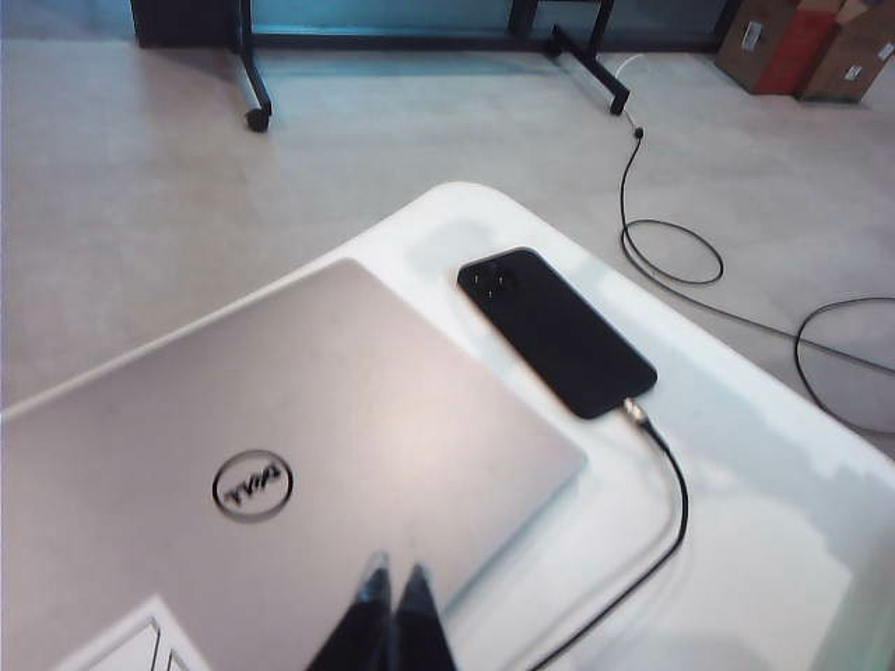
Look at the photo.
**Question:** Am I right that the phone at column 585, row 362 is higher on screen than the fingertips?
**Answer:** yes

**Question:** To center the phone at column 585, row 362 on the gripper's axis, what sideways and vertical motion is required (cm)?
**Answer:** right by 9.7 centimetres, down by 15.8 centimetres

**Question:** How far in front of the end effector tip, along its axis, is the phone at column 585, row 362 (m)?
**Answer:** 0.328 metres

